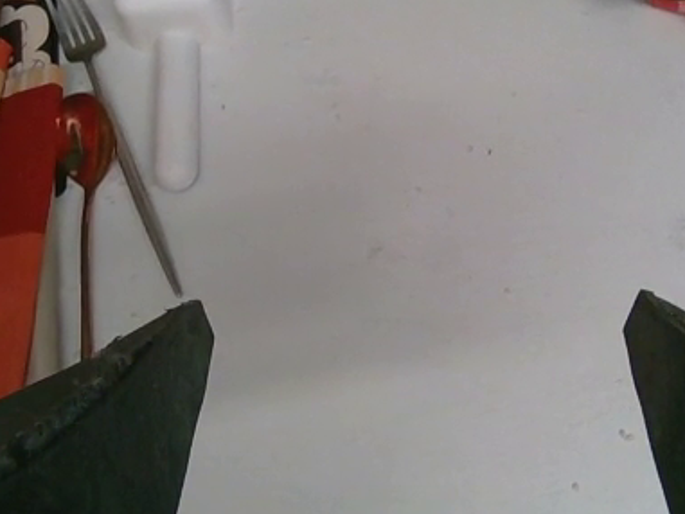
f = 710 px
From the viewpoint of this photo, pixel column 275, row 15 is 444 mm away.
From the viewpoint of this photo, pixel column 119, row 177 is 418 mm away.
From the viewpoint of this photo, pixel column 531, row 349 is 370 mm away.
